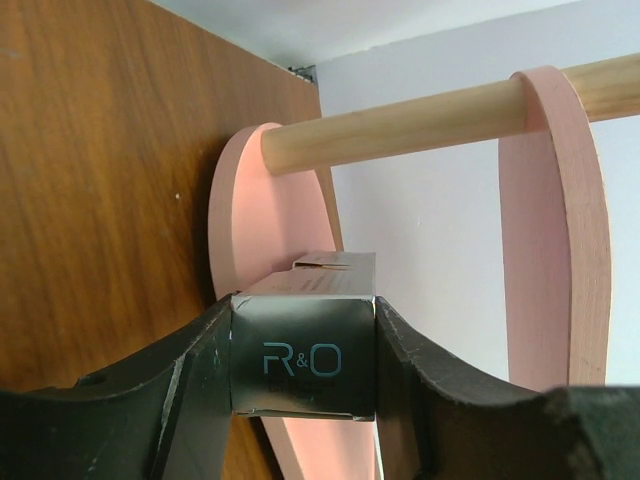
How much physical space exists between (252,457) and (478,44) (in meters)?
0.503

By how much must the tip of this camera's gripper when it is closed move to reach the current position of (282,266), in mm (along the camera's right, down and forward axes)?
(-22, -8, 121)

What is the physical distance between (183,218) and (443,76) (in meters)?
0.415

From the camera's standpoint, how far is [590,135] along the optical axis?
0.532 ft

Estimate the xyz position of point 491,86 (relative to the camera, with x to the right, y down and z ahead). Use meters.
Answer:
(0.090, -0.086, 0.211)

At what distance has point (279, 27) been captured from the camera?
386 millimetres

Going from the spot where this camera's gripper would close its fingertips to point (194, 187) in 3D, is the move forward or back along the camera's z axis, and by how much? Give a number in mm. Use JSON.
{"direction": "forward", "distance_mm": 76}

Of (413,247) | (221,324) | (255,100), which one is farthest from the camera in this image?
(413,247)

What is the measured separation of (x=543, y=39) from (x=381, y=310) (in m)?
0.483

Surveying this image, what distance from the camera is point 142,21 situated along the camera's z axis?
198 mm

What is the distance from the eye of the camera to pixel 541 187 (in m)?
0.193

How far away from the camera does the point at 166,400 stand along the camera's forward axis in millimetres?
78

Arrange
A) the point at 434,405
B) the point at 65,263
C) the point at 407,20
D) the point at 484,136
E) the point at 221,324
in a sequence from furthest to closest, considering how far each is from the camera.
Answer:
the point at 407,20
the point at 484,136
the point at 65,263
the point at 221,324
the point at 434,405

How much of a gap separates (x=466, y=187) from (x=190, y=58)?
38.8 centimetres

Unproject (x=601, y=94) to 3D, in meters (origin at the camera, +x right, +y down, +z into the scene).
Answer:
(0.138, -0.074, 0.193)

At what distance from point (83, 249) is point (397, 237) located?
1.471 ft

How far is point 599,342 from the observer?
167 mm

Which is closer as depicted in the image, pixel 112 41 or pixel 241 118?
pixel 112 41

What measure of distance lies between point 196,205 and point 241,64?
14.2 cm

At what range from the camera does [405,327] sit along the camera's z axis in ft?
0.364

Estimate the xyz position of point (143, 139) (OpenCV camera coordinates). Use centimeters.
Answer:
(-8.9, -5.1, 18.9)

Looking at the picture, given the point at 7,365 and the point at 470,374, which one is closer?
the point at 470,374

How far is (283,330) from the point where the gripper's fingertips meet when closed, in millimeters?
22

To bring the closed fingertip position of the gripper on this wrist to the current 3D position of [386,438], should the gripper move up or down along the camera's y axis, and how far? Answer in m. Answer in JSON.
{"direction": "down", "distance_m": 0.034}

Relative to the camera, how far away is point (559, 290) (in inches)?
7.00

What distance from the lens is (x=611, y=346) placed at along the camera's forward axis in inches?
19.91

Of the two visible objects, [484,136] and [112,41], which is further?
[484,136]
